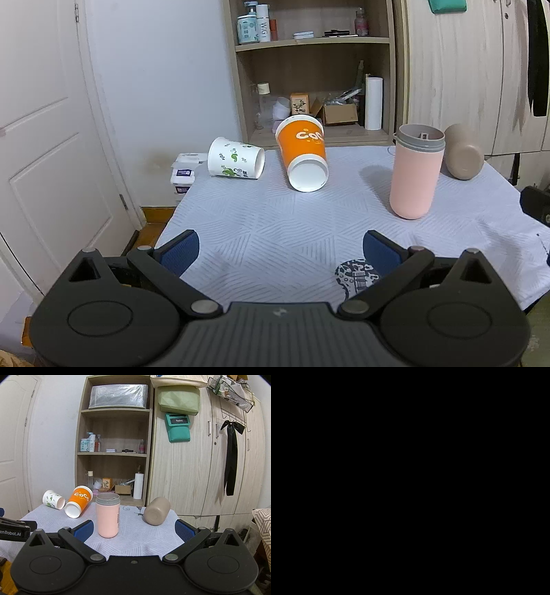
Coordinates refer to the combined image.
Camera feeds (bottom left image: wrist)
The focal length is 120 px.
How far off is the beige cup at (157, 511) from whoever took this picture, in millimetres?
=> ~385 millimetres.
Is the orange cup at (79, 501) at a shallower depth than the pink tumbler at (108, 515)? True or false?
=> False.
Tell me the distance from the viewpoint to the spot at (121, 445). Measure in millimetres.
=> ~992 millimetres.
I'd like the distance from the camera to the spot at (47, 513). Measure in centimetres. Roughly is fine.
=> ~40 centimetres.
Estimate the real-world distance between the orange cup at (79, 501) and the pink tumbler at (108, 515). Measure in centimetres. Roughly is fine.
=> ~17 centimetres.
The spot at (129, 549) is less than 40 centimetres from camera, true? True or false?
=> True.
